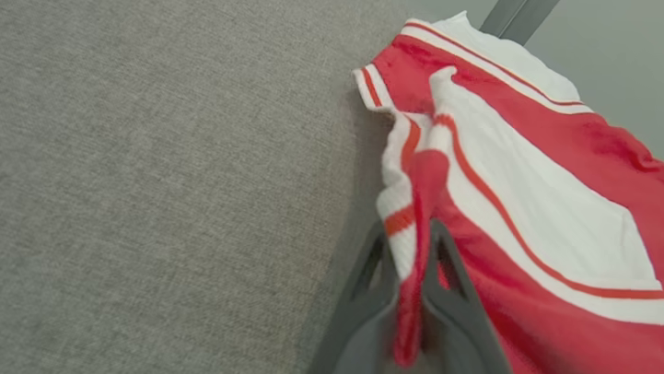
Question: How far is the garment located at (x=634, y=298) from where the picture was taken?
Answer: 17.9 centimeters

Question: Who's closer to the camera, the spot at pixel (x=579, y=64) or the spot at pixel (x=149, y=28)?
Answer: the spot at pixel (x=149, y=28)

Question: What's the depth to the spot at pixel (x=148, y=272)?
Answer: 14.6 centimeters

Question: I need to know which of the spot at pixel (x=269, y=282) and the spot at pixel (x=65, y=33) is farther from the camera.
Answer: the spot at pixel (x=65, y=33)

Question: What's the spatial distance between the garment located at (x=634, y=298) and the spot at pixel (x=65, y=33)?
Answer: 26.5 centimeters

